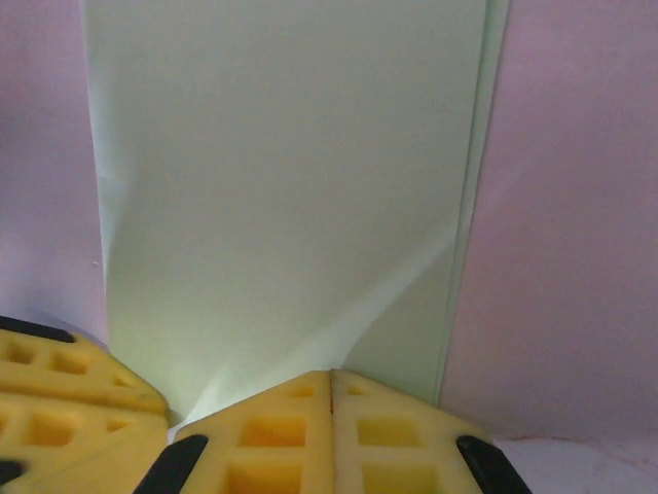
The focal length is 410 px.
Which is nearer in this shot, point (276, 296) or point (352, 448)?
point (352, 448)

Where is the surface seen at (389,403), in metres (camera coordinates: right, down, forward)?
(0.011, 0.029, 0.074)

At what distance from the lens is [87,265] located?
12.3 centimetres

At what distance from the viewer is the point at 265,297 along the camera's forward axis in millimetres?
96

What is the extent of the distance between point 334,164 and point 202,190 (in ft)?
0.118

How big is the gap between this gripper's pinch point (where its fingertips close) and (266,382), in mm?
18

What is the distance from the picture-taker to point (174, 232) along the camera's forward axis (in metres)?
0.105

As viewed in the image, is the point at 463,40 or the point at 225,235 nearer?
the point at 463,40

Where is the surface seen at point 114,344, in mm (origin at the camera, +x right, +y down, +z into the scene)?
(-66, 30, 126)

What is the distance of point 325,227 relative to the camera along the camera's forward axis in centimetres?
8.6

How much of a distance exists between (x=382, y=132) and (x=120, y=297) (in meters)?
0.091

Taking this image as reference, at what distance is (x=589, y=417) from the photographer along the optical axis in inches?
2.80

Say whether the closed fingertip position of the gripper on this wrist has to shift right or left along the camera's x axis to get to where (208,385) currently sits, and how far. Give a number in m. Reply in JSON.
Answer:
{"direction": "left", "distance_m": 0.034}

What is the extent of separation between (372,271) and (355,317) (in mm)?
11

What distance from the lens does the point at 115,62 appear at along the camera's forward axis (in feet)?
0.335

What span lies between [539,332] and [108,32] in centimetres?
12.0

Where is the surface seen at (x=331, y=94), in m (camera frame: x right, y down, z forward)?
(0.001, -0.030, 0.080)

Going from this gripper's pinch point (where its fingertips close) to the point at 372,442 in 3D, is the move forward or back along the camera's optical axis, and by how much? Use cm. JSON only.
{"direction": "back", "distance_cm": 2.0}

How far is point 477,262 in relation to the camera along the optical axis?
7.4 centimetres

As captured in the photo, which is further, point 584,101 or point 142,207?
point 142,207

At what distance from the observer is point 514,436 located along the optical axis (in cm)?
7.8

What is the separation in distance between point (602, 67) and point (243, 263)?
0.258 ft

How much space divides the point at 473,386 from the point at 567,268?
29mm

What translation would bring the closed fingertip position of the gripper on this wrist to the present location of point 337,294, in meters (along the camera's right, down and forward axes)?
(0.001, -0.023, -0.006)

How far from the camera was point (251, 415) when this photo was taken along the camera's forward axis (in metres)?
0.071
